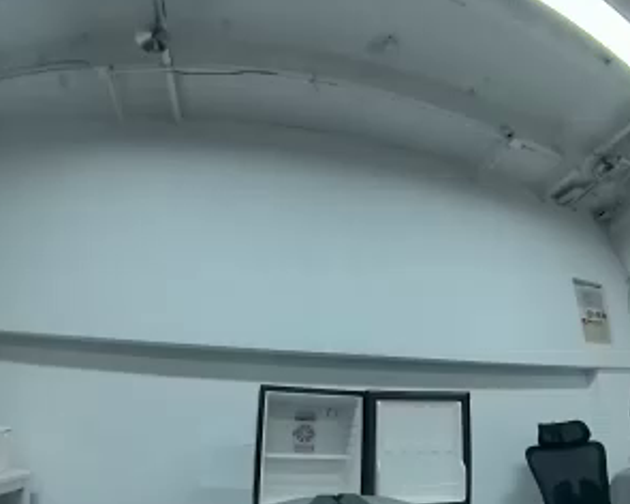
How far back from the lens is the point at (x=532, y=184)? approximately 104.1 in
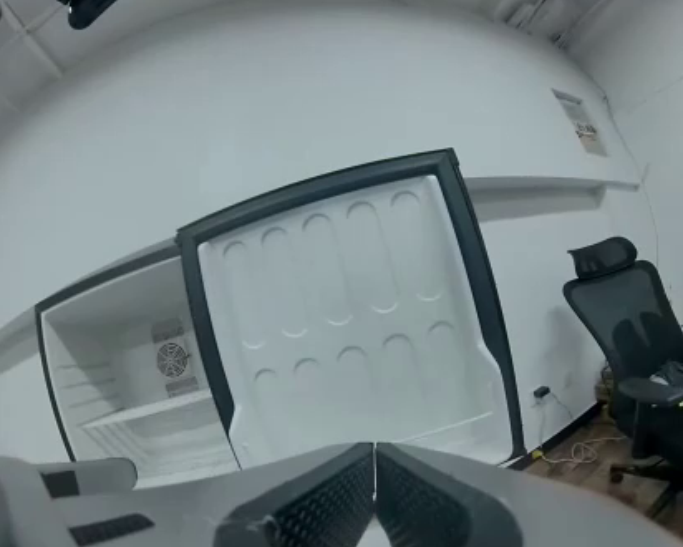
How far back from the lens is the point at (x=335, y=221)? approximately 12.9 in
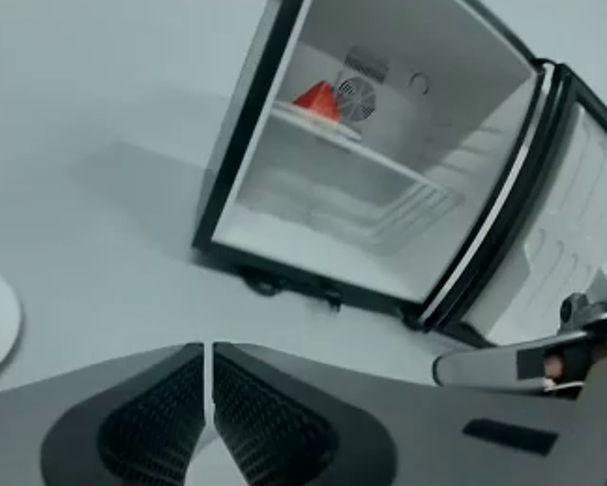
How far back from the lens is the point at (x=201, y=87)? approximately 27.8 in
